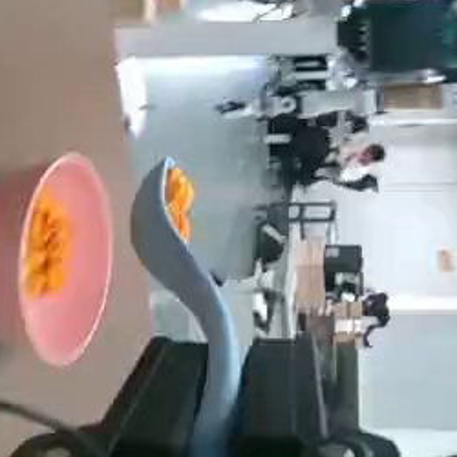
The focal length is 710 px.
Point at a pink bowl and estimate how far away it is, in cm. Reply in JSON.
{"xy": [57, 322], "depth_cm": 49.4}
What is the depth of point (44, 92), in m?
0.56
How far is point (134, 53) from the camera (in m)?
2.42
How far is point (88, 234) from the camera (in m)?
0.53
